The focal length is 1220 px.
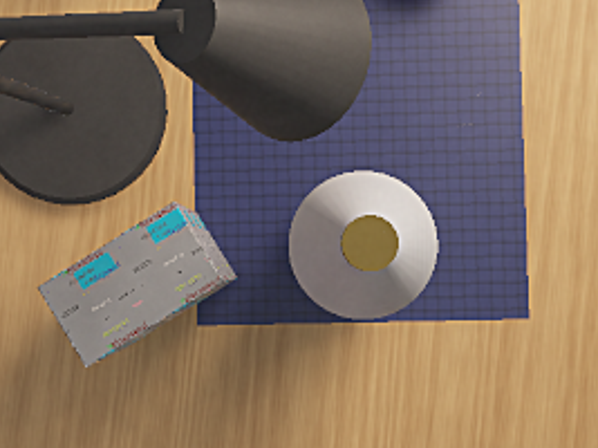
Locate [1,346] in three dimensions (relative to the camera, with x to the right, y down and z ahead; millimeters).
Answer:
(-237, 97, 955)

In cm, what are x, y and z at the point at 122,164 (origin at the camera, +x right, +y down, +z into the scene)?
(-13.8, -4.6, 94.2)

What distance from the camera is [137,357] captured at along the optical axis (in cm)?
95.5

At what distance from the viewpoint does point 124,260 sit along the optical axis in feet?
2.568

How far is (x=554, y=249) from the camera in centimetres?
95.7

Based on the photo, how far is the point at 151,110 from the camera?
0.943 metres

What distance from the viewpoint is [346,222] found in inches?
26.49

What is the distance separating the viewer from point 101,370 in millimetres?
955

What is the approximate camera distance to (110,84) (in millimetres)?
944

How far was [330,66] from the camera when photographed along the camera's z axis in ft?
1.976

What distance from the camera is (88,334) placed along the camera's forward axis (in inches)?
30.75
